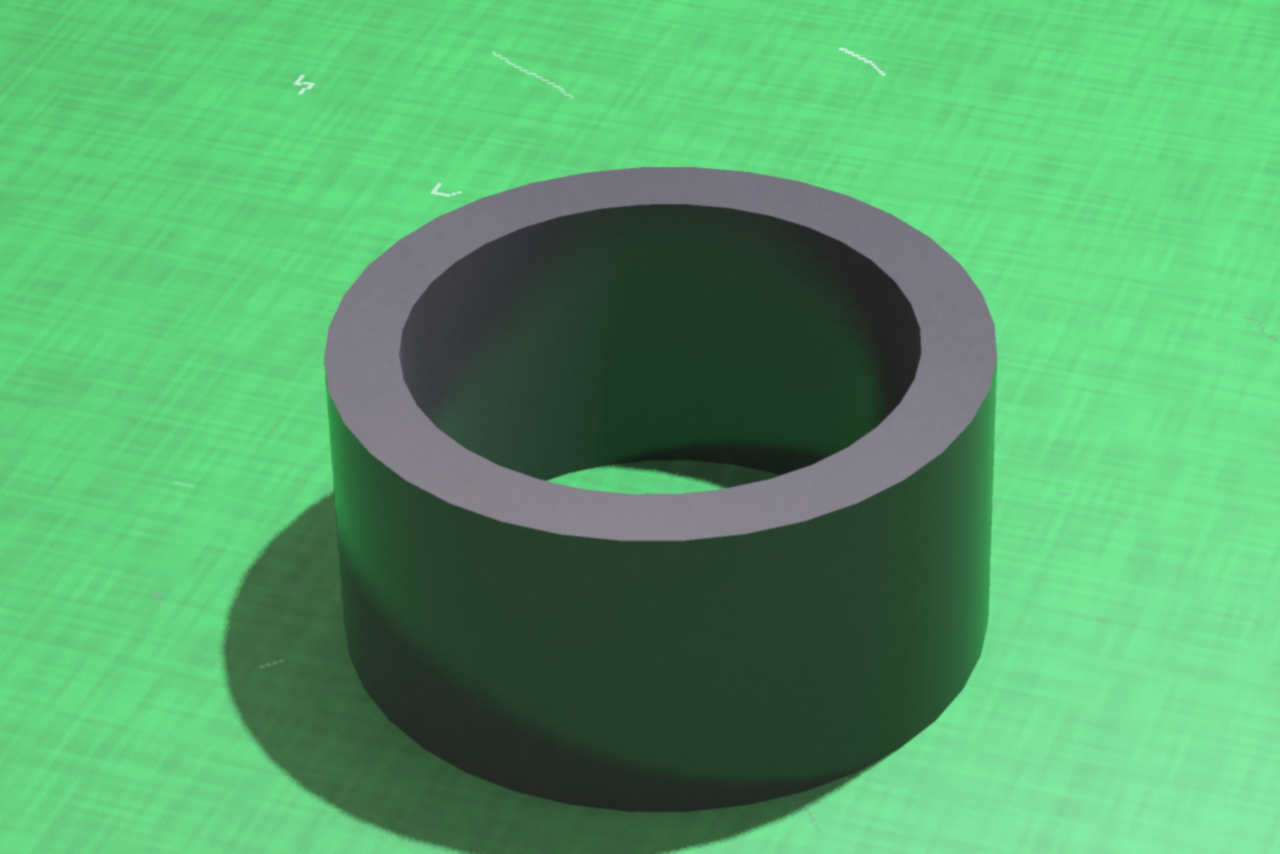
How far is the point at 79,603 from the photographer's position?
25.38 inches

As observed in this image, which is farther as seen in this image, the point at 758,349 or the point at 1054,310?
the point at 1054,310

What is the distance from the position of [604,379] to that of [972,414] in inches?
3.31

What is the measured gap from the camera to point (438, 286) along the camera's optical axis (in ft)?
2.07

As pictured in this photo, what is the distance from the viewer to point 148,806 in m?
0.60

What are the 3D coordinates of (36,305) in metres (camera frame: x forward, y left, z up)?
(0.714, 0.102, 0.021)

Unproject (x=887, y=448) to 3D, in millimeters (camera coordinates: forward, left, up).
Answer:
(591, -35, -3)

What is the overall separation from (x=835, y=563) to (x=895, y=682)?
0.093ft

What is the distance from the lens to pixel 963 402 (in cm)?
60.0

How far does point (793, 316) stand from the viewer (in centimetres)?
65.0

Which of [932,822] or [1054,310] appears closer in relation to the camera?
[932,822]

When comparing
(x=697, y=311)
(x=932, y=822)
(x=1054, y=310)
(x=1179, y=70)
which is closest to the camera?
(x=932, y=822)

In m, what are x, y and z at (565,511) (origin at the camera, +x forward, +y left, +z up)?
(0.580, 0.010, -0.012)

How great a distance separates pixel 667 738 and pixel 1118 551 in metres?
0.09

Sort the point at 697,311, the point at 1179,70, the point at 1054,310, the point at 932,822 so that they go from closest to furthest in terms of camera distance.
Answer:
the point at 932,822
the point at 697,311
the point at 1054,310
the point at 1179,70

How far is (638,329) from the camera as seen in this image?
658 mm

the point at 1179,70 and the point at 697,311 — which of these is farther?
the point at 1179,70

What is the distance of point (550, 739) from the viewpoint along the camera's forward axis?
597 mm

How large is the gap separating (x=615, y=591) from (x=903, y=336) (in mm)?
74

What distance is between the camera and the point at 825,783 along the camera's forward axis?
606 mm

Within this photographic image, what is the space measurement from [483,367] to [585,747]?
77 millimetres

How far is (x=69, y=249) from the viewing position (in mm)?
728

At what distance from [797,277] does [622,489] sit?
0.05 meters
